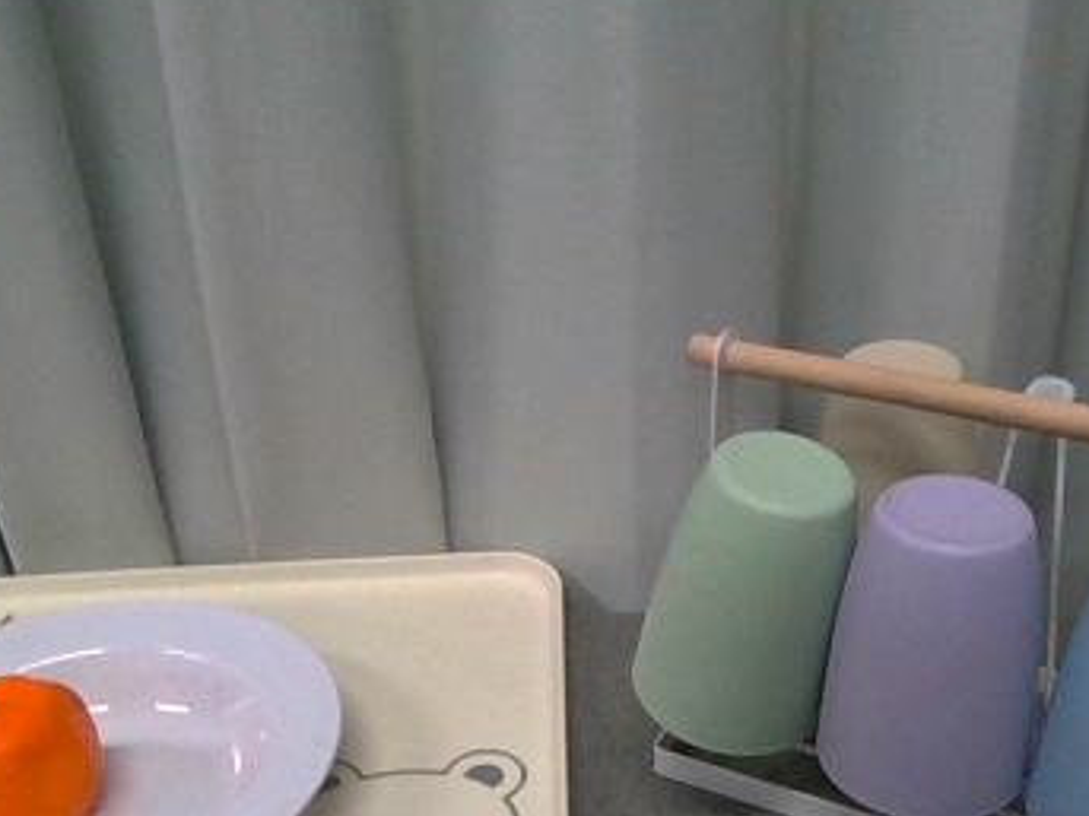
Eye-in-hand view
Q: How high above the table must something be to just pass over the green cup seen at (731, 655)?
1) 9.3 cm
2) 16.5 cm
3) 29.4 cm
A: 2
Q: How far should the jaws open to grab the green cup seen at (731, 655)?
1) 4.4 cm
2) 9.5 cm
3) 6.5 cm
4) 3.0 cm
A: 3
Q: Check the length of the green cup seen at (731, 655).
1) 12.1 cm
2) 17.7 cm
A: 1
